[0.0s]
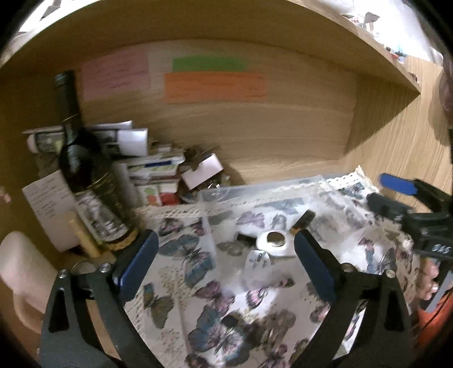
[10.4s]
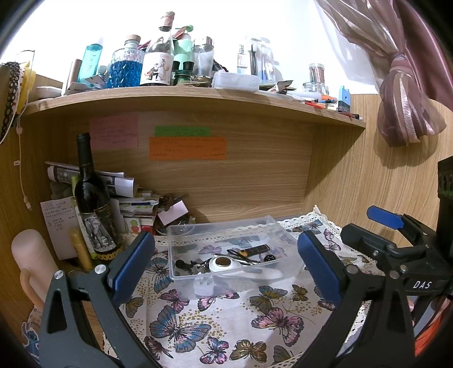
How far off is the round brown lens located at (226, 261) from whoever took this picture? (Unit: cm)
31.6 centimeters
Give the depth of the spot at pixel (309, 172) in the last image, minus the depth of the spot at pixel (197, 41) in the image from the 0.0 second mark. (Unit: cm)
34.2 centimeters
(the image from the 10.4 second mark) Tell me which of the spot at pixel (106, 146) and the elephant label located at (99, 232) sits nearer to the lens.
the elephant label located at (99, 232)
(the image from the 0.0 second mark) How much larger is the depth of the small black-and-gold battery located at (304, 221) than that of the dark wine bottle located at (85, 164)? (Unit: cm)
16.6 centimeters
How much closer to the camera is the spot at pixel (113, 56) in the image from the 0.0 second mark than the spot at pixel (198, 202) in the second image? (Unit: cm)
29.1 centimeters
